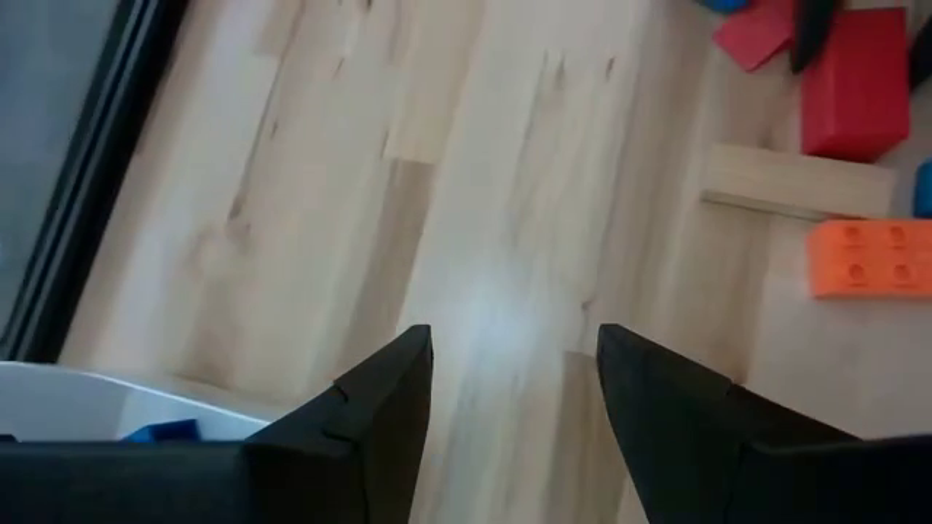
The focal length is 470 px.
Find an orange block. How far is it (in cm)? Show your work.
Position in the image: (868, 253)
Edges: (869, 220), (869, 296)
Size in the image = 296 − 220 = 76 px
Physical size ≈ 3.3 cm
Depth = focal length × physical size ÷ size in the image = 470 × 3.3 ÷ 76 = 20.4 cm
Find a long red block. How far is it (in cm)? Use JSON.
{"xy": [855, 80], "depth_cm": 20.4}
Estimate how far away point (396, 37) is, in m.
0.30
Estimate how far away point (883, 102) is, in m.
0.20
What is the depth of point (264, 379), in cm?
27.4
